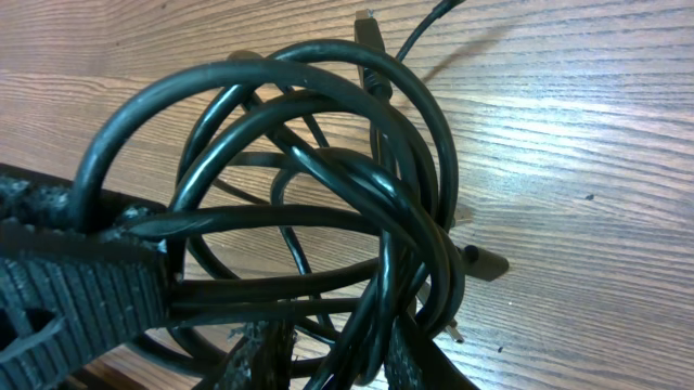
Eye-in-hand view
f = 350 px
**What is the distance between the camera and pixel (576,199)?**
It's roughly 228 millimetres from the lens.

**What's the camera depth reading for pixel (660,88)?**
Its depth is about 211 millimetres.

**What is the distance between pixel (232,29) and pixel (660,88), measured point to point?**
They're about 346 millimetres apart.

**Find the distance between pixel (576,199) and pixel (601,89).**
The distance is about 72 millimetres.

